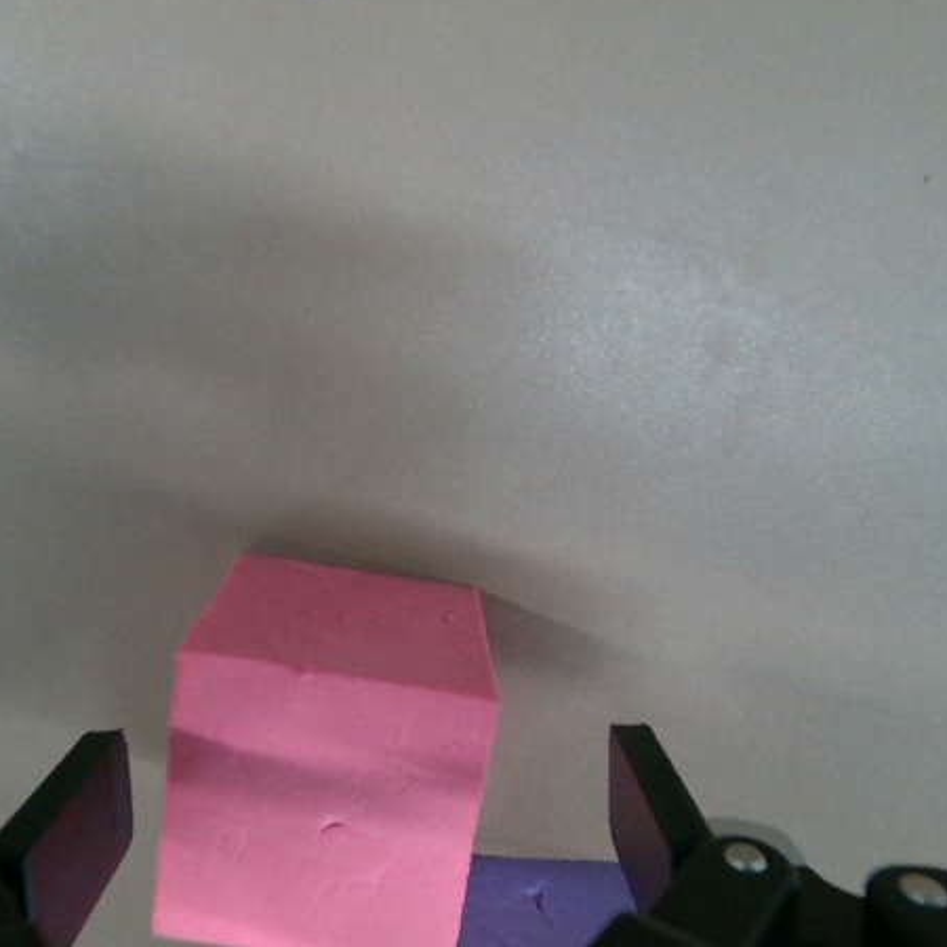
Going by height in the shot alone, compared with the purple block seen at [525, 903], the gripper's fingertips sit higher.
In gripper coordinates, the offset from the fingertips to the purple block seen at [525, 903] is 37 millimeters right, 63 millimeters down and 36 millimeters forward.
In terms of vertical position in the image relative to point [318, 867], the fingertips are further up.
